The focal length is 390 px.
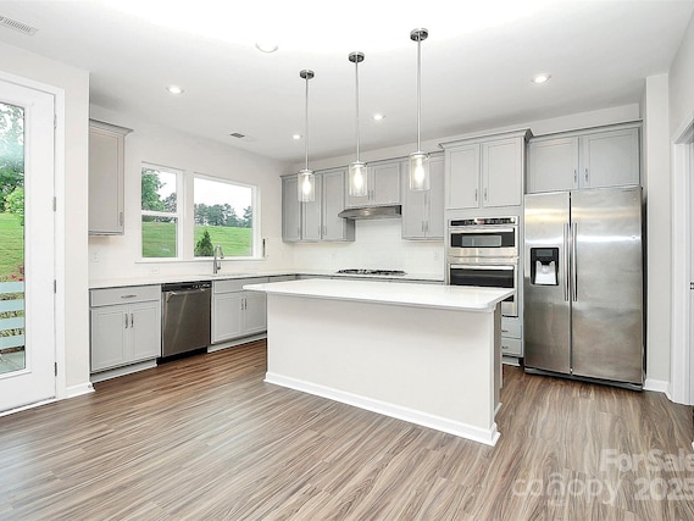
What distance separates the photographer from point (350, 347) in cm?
314

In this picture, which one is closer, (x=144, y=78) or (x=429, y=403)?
(x=429, y=403)

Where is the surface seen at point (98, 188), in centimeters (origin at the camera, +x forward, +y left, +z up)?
(373, 245, 71)

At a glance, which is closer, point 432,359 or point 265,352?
point 432,359

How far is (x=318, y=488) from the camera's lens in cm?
201

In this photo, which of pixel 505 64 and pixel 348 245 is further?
pixel 348 245

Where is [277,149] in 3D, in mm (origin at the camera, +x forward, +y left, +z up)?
(5685, 1033, 1641)

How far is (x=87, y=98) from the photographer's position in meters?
3.21

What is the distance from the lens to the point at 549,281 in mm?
3790

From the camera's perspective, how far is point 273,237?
20.7 ft

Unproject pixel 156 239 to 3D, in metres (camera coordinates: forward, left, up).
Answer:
(4.71, 2.36, 0.26)

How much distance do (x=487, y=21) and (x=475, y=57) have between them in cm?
47

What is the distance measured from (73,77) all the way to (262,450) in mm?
3285

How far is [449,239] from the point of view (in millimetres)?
4558

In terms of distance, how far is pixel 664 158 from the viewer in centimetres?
338

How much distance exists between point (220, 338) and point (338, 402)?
219 cm

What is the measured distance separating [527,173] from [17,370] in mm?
5067

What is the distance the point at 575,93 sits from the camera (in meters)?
3.75

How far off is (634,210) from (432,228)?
211cm

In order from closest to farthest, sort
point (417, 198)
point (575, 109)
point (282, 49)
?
point (282, 49) < point (575, 109) < point (417, 198)

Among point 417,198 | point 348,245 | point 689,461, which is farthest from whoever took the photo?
point 348,245

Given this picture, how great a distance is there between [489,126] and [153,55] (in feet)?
12.0

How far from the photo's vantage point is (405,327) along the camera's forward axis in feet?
9.38
